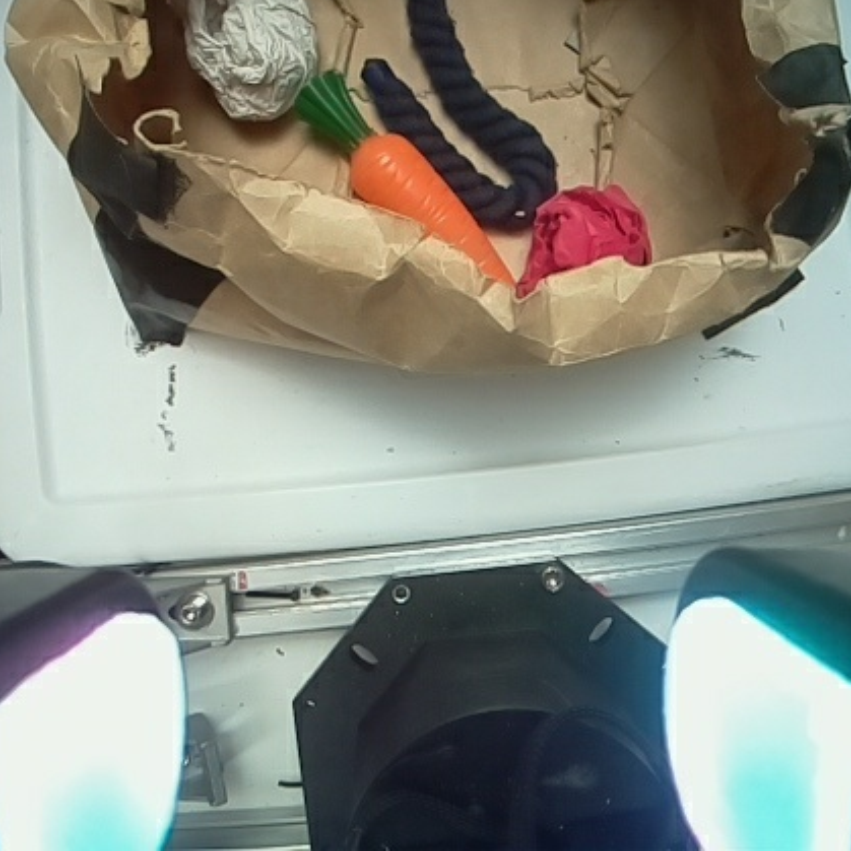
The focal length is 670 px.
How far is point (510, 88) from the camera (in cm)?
29.1
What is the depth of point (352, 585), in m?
0.284
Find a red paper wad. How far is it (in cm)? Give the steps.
Location: (585, 236)
Opposite edges: (530, 246), (644, 218)
Size in pixels = sqrt((644 - 530)^2 + (246 - 218)^2) = 117 px
True size: about 4.8 cm
Depth = focal length * true size / size in pixels = 670 * 4.8 / 117 = 27.5 cm
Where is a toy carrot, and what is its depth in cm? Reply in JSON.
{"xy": [407, 175], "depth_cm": 26.3}
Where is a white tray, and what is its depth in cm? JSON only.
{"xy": [453, 447], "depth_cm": 28.4}
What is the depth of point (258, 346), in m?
0.287
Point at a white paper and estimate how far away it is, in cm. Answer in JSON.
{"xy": [252, 35], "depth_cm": 25.1}
